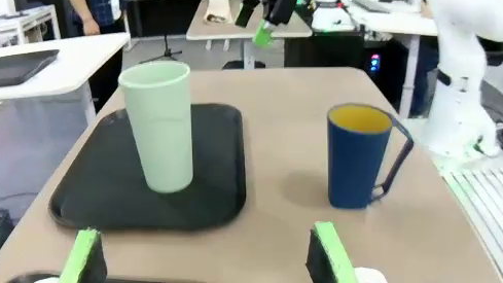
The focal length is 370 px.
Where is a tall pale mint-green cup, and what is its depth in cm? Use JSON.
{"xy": [157, 126], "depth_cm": 44.3}
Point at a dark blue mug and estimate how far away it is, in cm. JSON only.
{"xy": [360, 153], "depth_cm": 39.3}
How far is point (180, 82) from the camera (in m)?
0.427
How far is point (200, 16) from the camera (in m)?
2.106
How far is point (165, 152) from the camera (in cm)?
46.7
